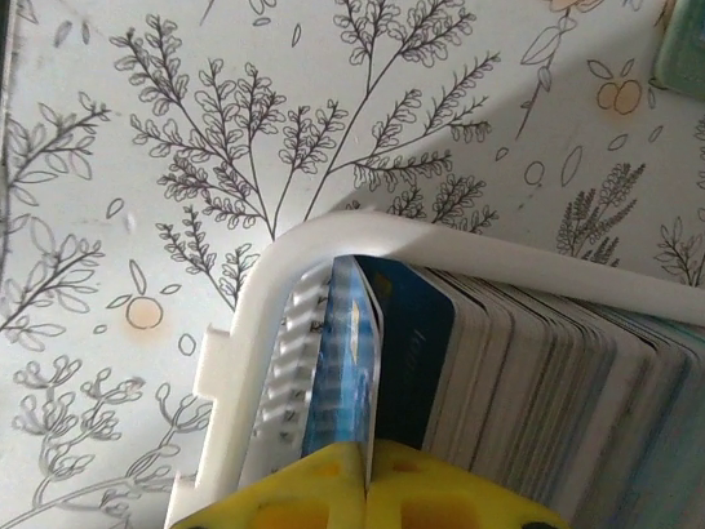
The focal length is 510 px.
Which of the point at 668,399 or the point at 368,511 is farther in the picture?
the point at 668,399

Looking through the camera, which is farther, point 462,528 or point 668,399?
point 668,399

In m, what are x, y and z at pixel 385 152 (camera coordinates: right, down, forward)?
(0.008, -0.028, 0.128)

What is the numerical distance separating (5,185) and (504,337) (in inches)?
4.39

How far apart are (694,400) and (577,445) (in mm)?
26

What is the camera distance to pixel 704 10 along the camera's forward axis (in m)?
0.124

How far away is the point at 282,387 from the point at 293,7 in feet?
0.318

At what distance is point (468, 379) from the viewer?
87mm

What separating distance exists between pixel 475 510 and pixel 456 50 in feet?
0.337

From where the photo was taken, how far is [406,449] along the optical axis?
84 mm

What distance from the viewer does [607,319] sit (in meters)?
0.102

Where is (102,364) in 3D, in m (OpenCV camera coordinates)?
(-0.065, 0.026, 0.131)

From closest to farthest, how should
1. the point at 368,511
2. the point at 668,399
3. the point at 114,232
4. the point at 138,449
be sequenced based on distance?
the point at 368,511, the point at 668,399, the point at 114,232, the point at 138,449

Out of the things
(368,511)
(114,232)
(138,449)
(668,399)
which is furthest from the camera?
(138,449)

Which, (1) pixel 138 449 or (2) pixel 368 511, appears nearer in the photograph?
(2) pixel 368 511

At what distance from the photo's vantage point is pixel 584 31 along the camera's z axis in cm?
12.8

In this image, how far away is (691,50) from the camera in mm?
129

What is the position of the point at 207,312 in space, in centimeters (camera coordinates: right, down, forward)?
(-3.8, 1.3, 13.2)

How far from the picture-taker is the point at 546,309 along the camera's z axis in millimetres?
96

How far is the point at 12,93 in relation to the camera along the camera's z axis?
0.108 meters

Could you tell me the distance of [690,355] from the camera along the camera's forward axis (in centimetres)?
9.7

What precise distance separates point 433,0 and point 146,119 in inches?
2.82
